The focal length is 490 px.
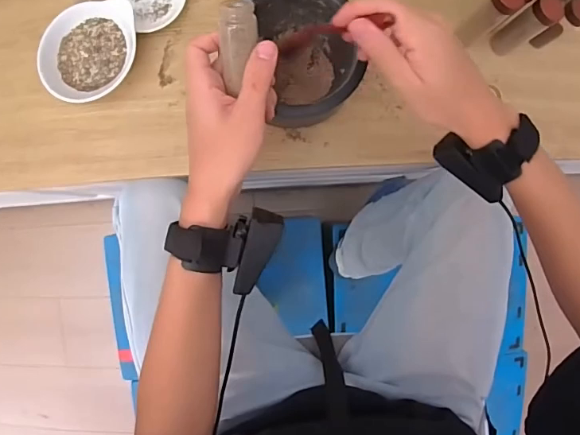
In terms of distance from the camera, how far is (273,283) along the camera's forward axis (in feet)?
3.522

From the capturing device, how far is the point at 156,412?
359 millimetres

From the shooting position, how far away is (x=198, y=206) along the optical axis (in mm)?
356

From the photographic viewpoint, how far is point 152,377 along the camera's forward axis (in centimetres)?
36.7

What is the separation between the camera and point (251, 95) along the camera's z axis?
34.6 centimetres

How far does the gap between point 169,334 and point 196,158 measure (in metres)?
0.138

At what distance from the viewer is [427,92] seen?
331 millimetres

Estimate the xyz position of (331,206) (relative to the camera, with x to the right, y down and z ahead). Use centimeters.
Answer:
(11.7, -3.2, 136.9)

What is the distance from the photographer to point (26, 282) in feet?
4.179

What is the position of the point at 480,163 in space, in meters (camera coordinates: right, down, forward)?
(0.157, -0.045, 0.381)

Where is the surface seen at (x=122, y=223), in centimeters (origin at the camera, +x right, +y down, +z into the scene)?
(-21.4, 0.8, 60.2)

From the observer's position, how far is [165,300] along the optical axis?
14.46 inches

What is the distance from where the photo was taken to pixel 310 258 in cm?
109.1
